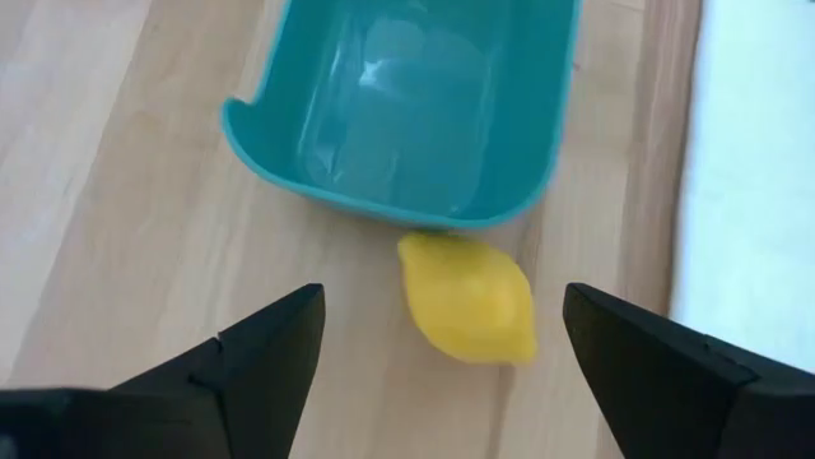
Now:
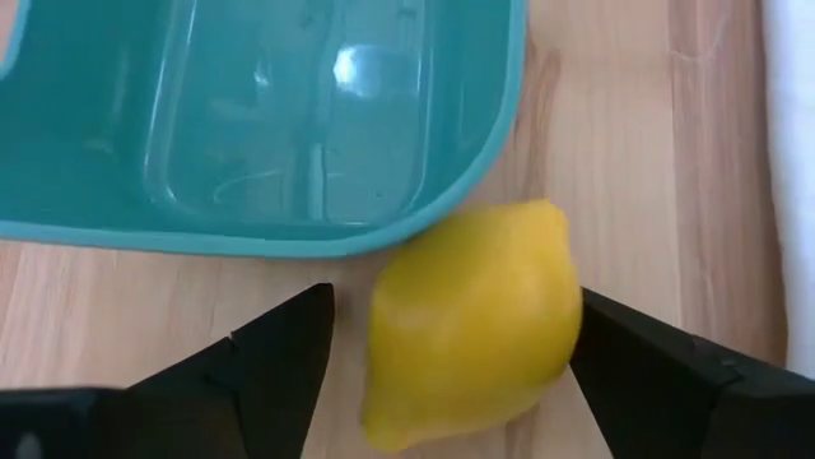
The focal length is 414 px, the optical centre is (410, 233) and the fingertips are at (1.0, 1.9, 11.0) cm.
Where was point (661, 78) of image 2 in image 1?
[623, 156]
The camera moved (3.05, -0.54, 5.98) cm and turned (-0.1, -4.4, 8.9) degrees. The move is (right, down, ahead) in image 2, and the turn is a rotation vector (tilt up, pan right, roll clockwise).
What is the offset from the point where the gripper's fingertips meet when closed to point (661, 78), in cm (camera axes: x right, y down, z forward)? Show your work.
In image 1: (623, 156)
Lens distortion: small
Corrected for the turn = (623, 156) rotated by (0.1, 4.4, -8.9) degrees = (649, 116)
Disparity in y = 116 - 78 = 38 px
Pixels from centre = 116 - 233 = -117 px
Depth = (focal length × move down - pixels from centre × move ahead) / disparity = (414 × (-0.54) - (-117) × 5.98) / 38 = (-223.56 - (-699.66)) / 38 = 476.1 / 38 = 12.5 cm
Right of the camera ≈ 7.7 cm
Down from the camera ≈ -4.8 cm
Offset = (right, down, depth) - fingertips = (7.7, -4.8, 12.5) - (1.0, 1.9, 11.0) = (6.7, -6.7, 1.5) cm
Is that point where the fingertips would close? no
